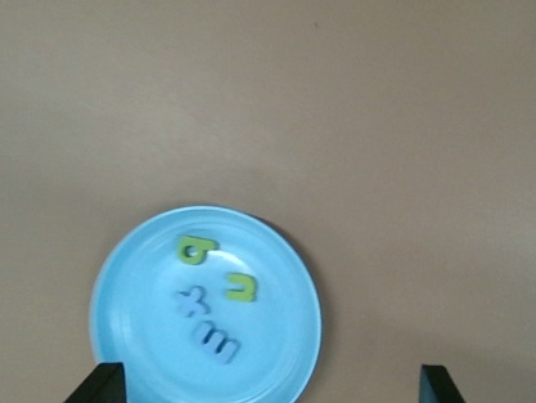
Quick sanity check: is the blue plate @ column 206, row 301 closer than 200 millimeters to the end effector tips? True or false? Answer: false
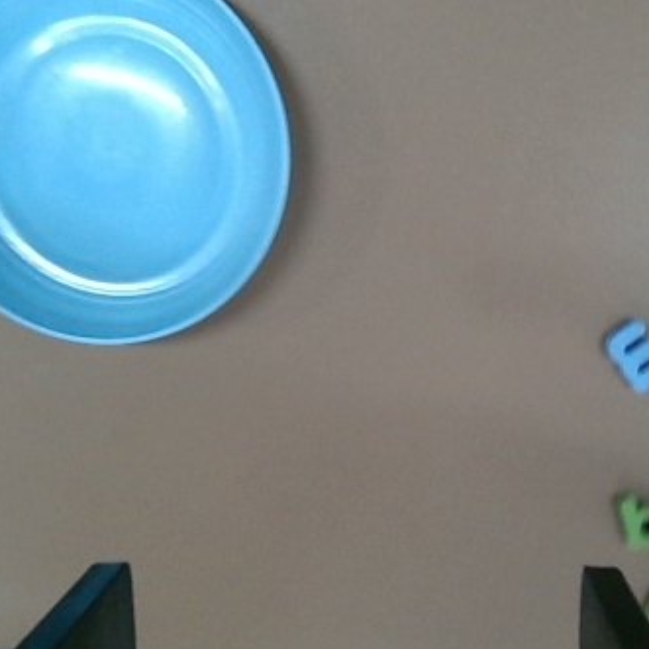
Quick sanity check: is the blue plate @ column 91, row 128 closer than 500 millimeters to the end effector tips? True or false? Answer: true
